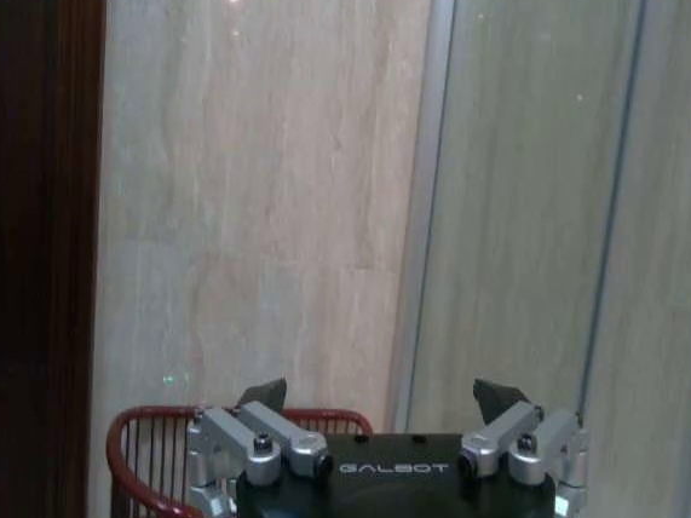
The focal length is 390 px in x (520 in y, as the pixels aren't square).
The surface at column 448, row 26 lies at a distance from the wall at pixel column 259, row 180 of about 36.8 cm.
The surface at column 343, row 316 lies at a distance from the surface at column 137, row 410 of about 34.7 cm.
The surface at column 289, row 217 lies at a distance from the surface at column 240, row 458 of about 53.7 cm.
